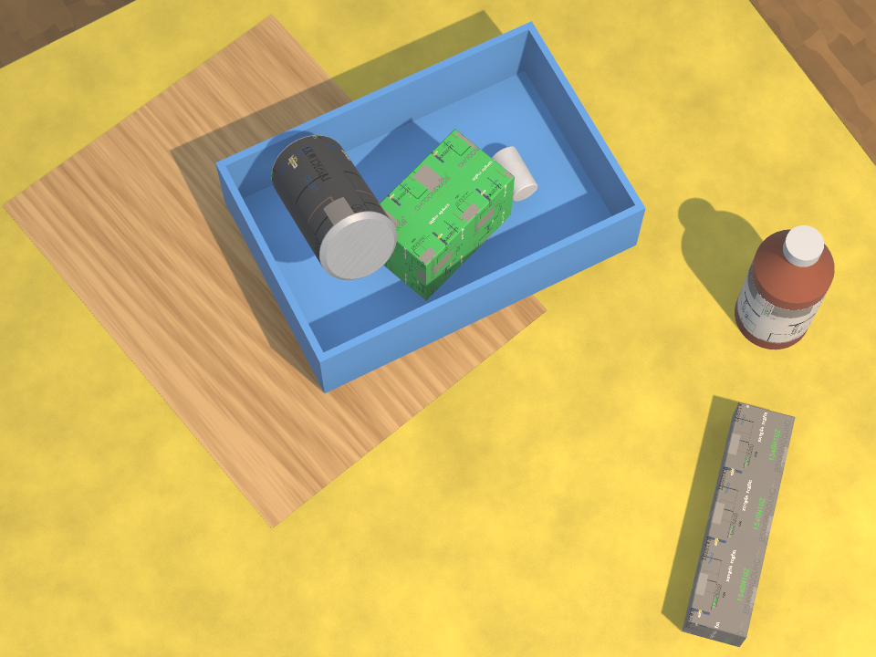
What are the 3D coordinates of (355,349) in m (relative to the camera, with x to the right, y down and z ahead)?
(-0.067, 0.017, 1.525)

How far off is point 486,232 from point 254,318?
0.21 meters

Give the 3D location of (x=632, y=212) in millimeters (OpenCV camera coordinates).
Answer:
(161, -96, 1561)

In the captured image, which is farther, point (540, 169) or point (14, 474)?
point (540, 169)

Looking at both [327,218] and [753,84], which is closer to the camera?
[327,218]

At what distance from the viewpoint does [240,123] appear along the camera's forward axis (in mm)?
1673

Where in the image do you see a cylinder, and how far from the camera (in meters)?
(518,171), 1.627 meters

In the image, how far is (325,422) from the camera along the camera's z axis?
1.57m

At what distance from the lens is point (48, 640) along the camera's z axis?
4.936ft

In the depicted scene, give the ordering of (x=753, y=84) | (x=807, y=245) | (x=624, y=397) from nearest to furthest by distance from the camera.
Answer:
(x=807, y=245) < (x=624, y=397) < (x=753, y=84)

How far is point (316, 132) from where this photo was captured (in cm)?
160.1

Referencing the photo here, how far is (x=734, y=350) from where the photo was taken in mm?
1598

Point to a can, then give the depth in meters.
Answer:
(333, 207), 1.485 meters

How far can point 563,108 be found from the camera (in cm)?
163.1

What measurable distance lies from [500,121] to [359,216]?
248 millimetres

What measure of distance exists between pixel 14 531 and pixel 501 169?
0.50 meters

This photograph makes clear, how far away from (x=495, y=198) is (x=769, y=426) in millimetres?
293

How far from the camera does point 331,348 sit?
62.70 inches

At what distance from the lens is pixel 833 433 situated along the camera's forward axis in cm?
157.1
